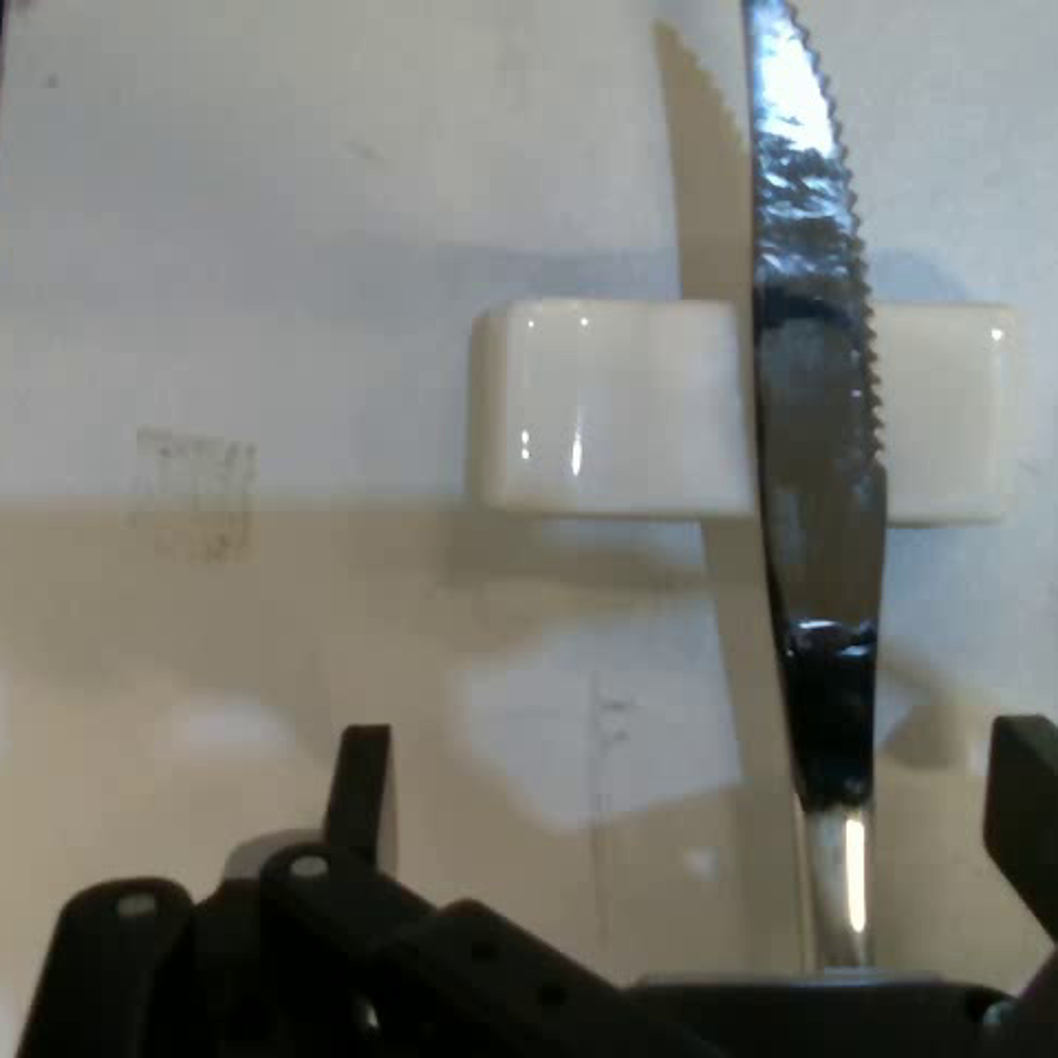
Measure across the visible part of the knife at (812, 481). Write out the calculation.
Physical size ≈ 1.8 cm
Edge pixels: (758, 486), (885, 476)
Size in the image = √((885 − 758)² + (486 − 476)²) = 127 px
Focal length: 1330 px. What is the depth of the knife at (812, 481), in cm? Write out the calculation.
Depth = focal length × physical size ÷ size in the image = 1330 × 1.8 ÷ 127 = 18.9 cm
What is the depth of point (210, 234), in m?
0.21
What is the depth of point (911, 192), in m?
0.21
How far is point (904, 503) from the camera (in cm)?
19.8
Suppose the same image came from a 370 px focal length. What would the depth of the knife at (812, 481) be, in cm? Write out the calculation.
Depth = focal length × physical size ÷ size in the image = 370 × 1.8 ÷ 127 = 5.2 cm
